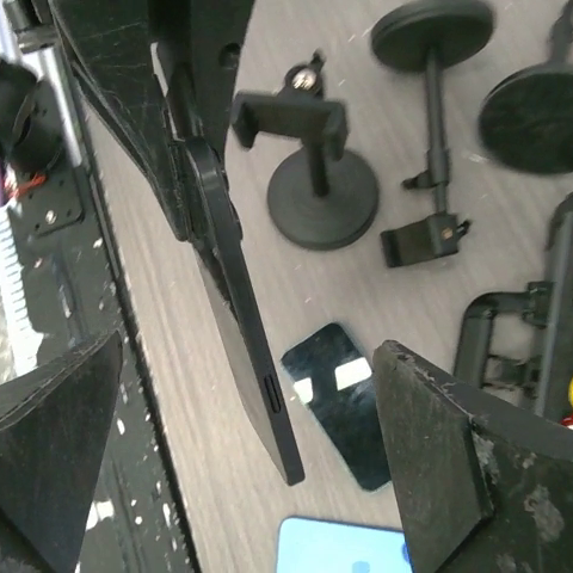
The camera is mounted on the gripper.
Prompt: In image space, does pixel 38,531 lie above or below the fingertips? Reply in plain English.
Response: Pixel 38,531 appears below the fingertips in the image.

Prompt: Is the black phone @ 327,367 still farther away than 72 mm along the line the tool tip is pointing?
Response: Yes

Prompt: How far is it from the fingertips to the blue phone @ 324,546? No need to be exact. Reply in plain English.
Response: Distance from the fingertips to the blue phone @ 324,546: 367 mm.

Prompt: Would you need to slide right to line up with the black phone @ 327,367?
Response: Yes

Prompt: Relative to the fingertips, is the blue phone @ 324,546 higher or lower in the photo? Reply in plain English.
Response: In the photo, the blue phone @ 324,546 appears lower than the fingertips.

